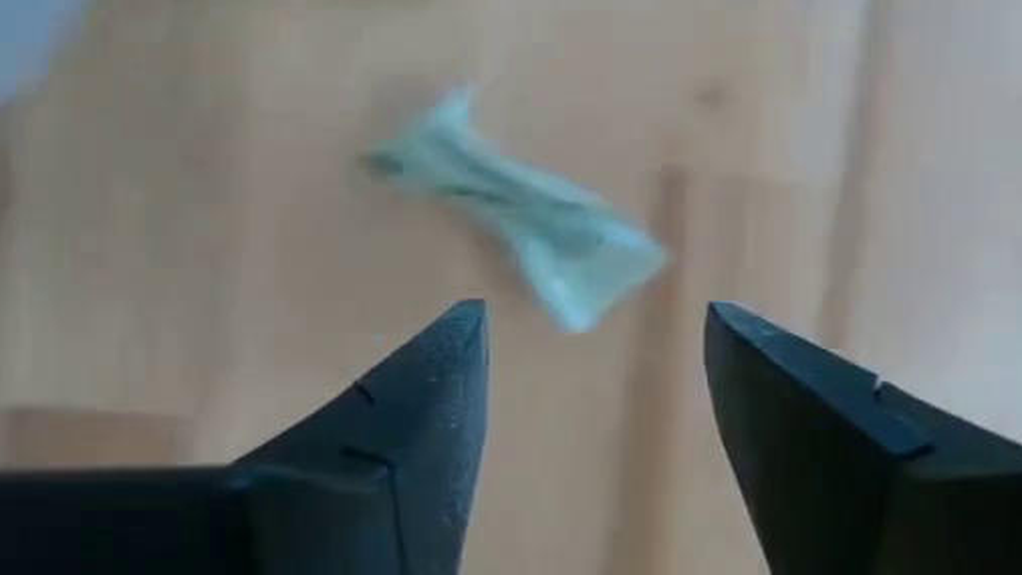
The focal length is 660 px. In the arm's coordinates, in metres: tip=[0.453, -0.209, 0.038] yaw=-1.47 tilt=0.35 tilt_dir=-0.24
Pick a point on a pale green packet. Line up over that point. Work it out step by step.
Pale green packet: at (587, 255)
Going straight down, the gripper lands at: (569, 290)
Offset right in the image ~ 0.004 m
Offset up in the image ~ 0.008 m
Image right, in the arm's axes = (cos(yaw), sin(yaw)) = (cos(-1.47), sin(-1.47)) = (0.101, -0.995)
Image up, in the arm's axes = (-sin(yaw), cos(yaw)) = (0.995, 0.101)
Move = offset right * image right + offset up * image up = 0.004 * (0.101, -0.995) + 0.008 * (0.995, 0.101) = (0.008, -0.003) m
Goal = tip + move = (0.453, -0.209) + (0.008, -0.003) = (0.461, -0.212) m
Distance to move = sqrt(0.008**2 + (-0.003)**2) = 0.009 m
Lined up already (within 0.02 m)? 0.009 < 0.02, so yes
